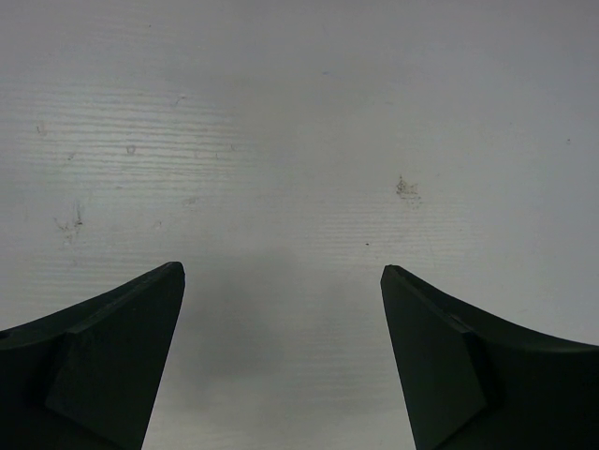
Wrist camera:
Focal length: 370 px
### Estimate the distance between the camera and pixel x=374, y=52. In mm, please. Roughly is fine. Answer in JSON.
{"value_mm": 229}

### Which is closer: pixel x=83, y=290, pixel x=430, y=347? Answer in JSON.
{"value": "pixel x=430, y=347"}

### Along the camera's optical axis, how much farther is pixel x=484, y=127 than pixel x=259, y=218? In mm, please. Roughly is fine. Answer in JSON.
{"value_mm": 36}

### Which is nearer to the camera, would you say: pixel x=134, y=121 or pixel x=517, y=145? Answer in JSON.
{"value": "pixel x=134, y=121"}

